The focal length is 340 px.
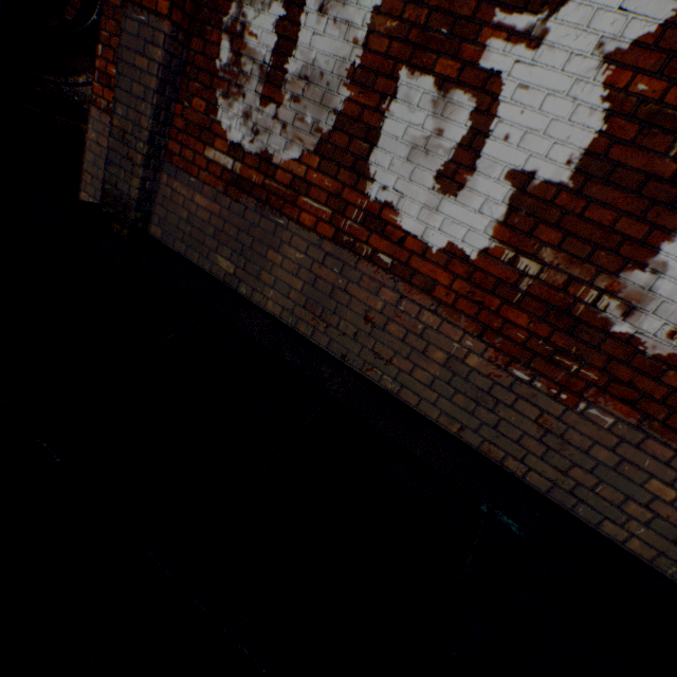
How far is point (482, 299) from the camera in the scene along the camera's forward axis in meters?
2.07

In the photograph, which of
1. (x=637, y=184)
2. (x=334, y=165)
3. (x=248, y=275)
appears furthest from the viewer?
(x=248, y=275)

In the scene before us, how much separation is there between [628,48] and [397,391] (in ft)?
7.08

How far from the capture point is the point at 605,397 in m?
1.91

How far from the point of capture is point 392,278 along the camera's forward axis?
2275mm

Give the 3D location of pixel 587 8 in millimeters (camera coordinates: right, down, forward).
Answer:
(1196, -1582, 1625)

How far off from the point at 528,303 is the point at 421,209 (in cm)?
85

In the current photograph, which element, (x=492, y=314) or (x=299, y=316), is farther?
(x=299, y=316)

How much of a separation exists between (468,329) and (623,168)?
43.0 inches

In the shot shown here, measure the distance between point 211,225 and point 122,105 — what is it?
3.77 ft

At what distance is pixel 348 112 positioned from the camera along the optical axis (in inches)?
85.8

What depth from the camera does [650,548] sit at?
6.45ft

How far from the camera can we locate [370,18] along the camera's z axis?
202 centimetres

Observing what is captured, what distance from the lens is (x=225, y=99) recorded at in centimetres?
253

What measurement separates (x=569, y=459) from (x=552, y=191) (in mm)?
1558

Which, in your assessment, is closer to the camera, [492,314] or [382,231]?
[492,314]

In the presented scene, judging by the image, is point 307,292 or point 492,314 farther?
point 307,292

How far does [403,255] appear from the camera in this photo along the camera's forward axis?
2.22 metres

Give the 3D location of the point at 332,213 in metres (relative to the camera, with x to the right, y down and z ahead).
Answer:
(-0.04, -0.87, 2.36)

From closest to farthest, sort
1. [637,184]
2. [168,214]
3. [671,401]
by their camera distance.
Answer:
[637,184] < [671,401] < [168,214]

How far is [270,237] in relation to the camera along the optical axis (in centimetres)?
261

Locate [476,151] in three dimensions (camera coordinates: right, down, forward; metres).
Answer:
(0.79, -1.07, 1.93)

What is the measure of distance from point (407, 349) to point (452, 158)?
1202 millimetres
